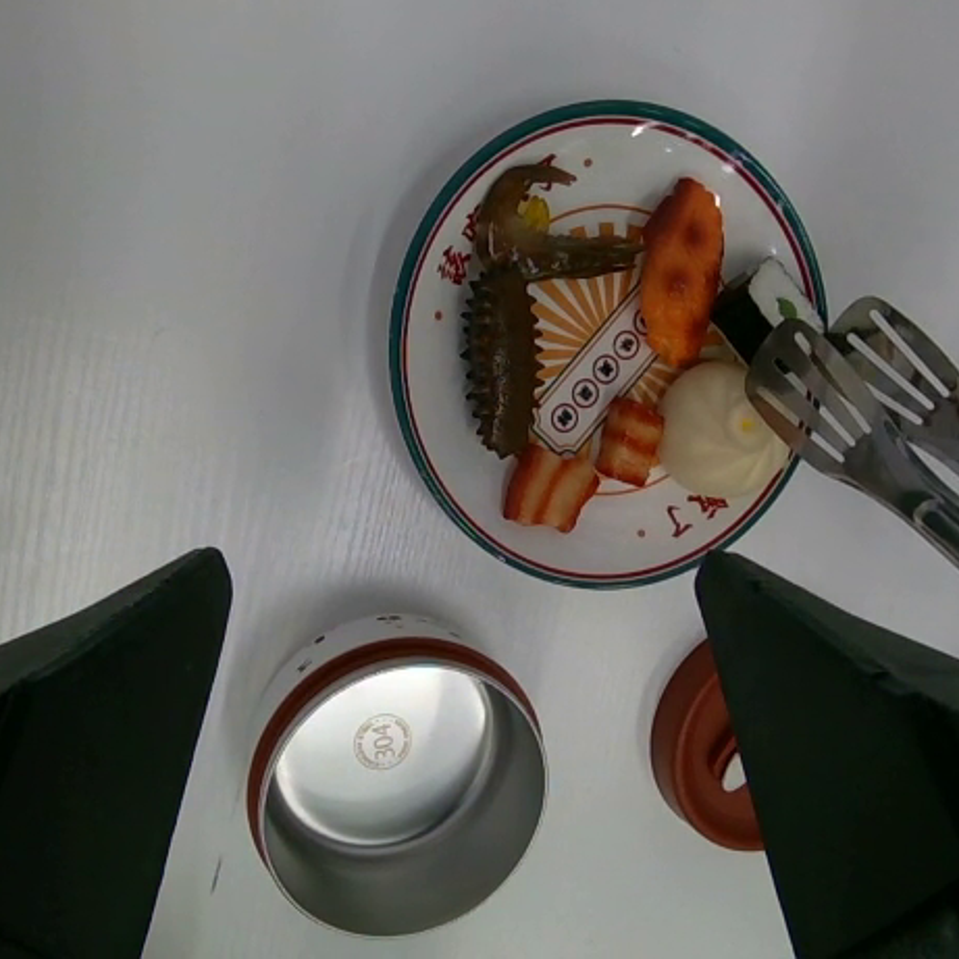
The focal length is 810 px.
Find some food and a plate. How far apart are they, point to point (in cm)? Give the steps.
Food: pixel (681, 236), depth ≈ 33.3 cm
Plate: pixel (627, 152), depth ≈ 33.1 cm
Difference in the image plane ≈ 4.0 cm
Depth difference = 33.3 - 33.1 = 0.2 cm
Straight-line distance = √(difference in the image plane² + depth difference²) = √(4.0² + 0.2²) = 4.0 cm
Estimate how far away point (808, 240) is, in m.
0.353
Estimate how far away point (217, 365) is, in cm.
30.9
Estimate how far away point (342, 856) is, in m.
0.332
